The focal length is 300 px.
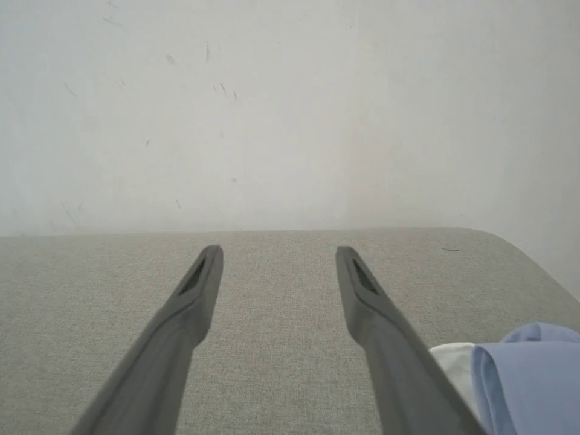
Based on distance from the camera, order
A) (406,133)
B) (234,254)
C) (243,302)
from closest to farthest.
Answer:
(243,302), (234,254), (406,133)

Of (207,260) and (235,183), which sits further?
(235,183)

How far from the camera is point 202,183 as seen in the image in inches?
23.29

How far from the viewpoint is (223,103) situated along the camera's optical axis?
1.680ft

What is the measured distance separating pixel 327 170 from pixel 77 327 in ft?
1.456

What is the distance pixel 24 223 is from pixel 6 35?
41.5cm

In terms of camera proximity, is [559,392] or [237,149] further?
[237,149]

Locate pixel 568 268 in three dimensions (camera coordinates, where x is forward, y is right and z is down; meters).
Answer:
(0.649, 0.611, 0.112)

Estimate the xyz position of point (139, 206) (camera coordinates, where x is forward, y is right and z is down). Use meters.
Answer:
(0.626, -0.322, -0.022)

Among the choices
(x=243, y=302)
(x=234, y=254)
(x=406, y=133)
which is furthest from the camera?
(x=406, y=133)

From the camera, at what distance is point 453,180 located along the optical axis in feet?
1.845

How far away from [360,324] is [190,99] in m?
0.525

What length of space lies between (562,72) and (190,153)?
2.102 feet

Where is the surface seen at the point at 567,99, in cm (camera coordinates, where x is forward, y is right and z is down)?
(48.2, 45.6, -19.4)

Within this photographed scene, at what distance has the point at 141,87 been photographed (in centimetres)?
50.4

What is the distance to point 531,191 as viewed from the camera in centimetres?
56.4

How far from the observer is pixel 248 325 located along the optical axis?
0.938ft

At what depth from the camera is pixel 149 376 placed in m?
0.060

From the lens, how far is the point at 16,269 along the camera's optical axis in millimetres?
389

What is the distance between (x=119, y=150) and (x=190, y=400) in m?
0.505

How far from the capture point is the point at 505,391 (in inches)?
6.44

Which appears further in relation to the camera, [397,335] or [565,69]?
[565,69]

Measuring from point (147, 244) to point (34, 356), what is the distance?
19.8cm
